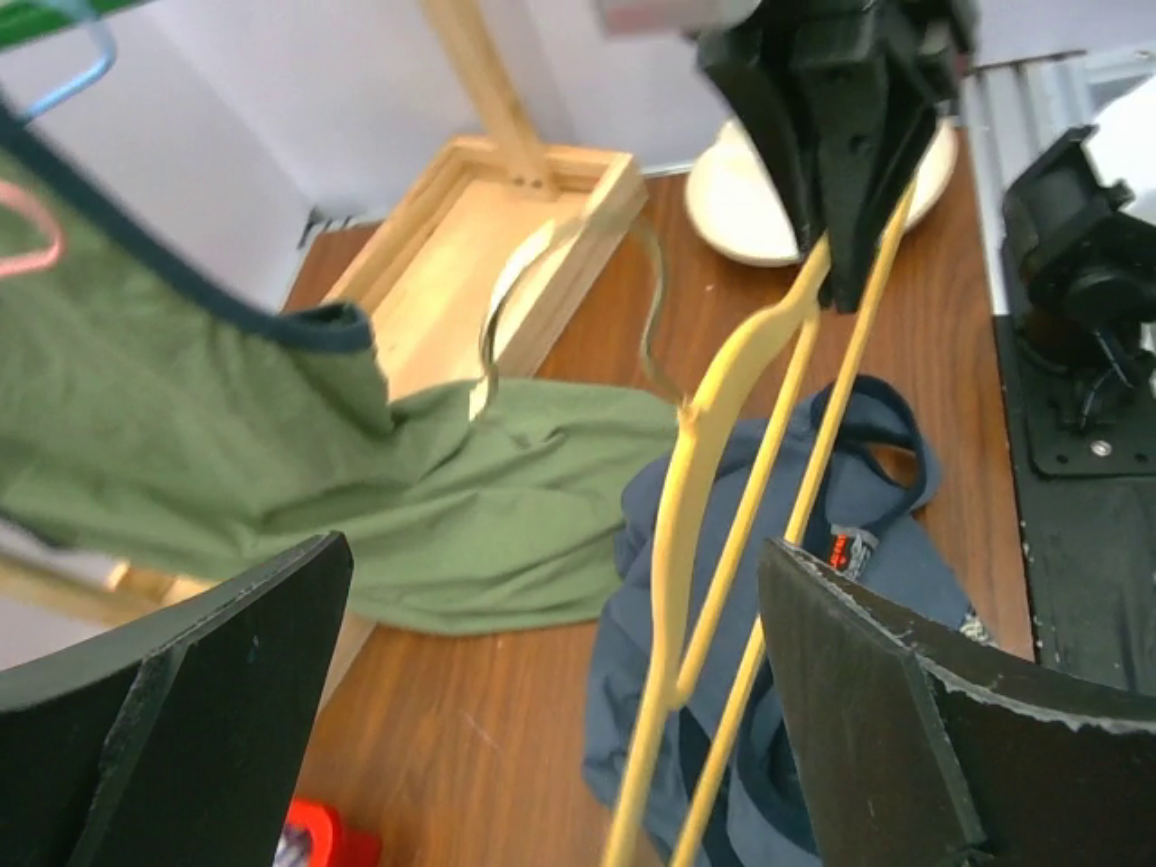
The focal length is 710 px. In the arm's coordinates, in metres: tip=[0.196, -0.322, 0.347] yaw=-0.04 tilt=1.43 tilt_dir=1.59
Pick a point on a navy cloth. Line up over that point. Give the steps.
Navy cloth: at (761, 826)
Spot straight below the gripper: (663, 663)
Error right in the image ≈ 0.002 m
Error up in the image ≈ -0.035 m
Image right, in the arm's axes = (cos(yaw), sin(yaw)) = (cos(-0.04), sin(-0.04)) = (0.999, -0.040)
Image up, in the arm's axes = (-sin(yaw), cos(yaw)) = (0.040, 0.999)
Move = error right × image right + error up × image up = 0.002 × (0.999, -0.040) + (-0.035) × (0.040, 0.999) = (0.001, -0.035) m
Target = tip + move = (0.196, -0.322) + (0.001, -0.035) = (0.197, -0.357) m
Length of the move = √(0.001² + (-0.035)²) = 0.035 m
Lined up before the move (within 0.02 m)? 0.035 ≥ 0.02, so no
